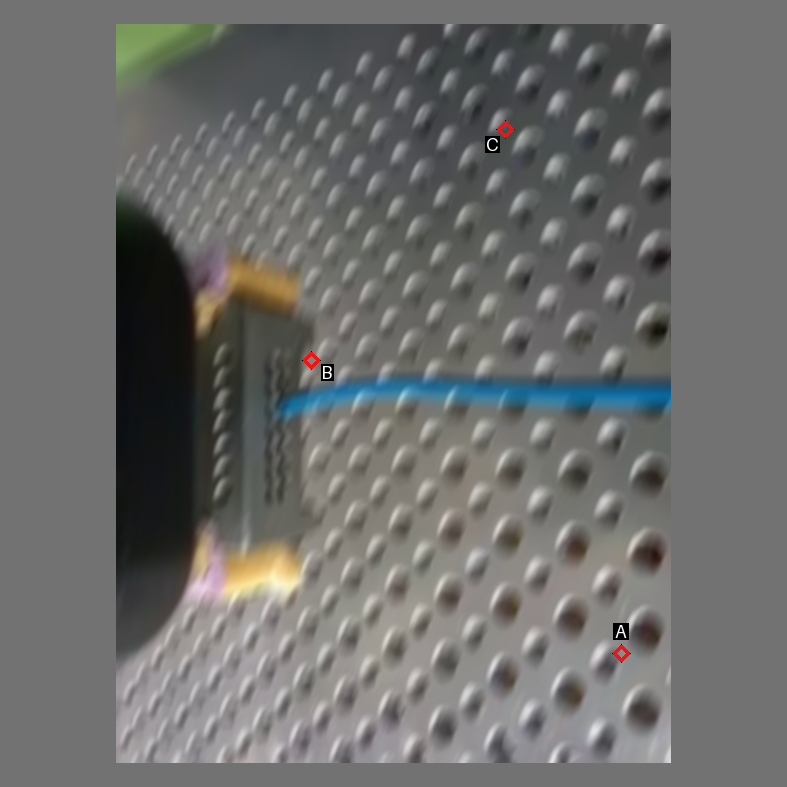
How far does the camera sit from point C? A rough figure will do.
0.23 m.
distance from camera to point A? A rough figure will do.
Approximately 0.18 m.
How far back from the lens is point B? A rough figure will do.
Approximately 0.27 m.
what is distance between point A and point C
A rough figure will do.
It comes to 0.16 m.
